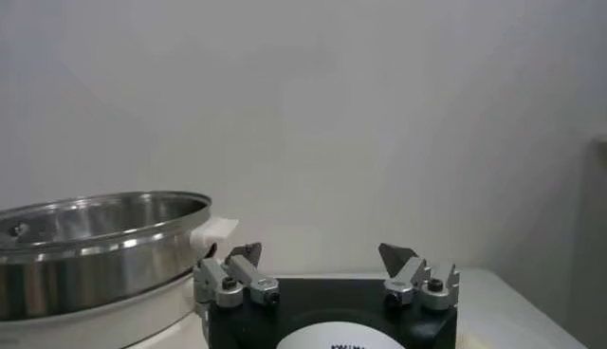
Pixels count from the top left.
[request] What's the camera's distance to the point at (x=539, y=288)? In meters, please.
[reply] ~0.685 m
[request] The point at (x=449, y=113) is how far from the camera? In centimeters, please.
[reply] ~64.5 cm
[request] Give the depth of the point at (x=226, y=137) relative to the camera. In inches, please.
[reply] ~26.6 in
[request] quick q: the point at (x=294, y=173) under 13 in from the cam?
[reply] no
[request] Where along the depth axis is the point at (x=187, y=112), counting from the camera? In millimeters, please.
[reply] ~673 mm
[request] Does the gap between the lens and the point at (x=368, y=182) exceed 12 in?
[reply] yes
